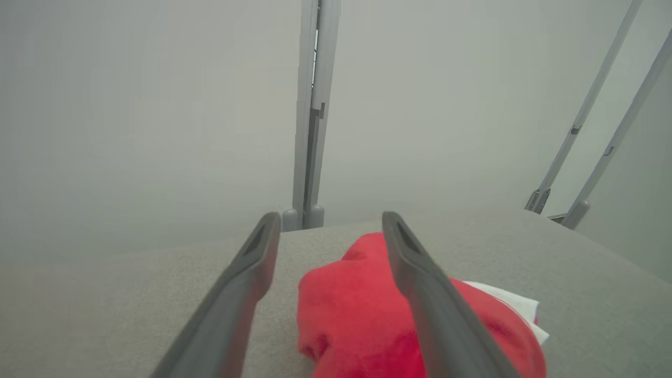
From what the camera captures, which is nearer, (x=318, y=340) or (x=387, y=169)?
(x=318, y=340)

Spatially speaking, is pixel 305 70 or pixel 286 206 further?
pixel 286 206

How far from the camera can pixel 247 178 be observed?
564 mm

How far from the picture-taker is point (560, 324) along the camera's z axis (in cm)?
27.9

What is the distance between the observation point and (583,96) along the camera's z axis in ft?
2.859

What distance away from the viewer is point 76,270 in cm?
25.4

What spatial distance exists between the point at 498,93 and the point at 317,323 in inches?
33.28

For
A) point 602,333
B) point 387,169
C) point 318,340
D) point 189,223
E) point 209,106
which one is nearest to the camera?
point 318,340

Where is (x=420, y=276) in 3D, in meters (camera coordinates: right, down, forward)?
(0.025, 0.023, 0.076)

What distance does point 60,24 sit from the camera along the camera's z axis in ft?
1.129

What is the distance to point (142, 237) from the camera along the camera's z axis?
1.744 feet

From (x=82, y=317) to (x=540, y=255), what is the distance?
23.01 inches

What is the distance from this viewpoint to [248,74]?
475mm

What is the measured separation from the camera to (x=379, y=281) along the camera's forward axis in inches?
6.90

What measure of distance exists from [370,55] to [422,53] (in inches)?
5.44

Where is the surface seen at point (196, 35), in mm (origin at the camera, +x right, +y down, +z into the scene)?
(-234, -277, 418)

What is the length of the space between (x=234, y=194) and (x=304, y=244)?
0.983ft
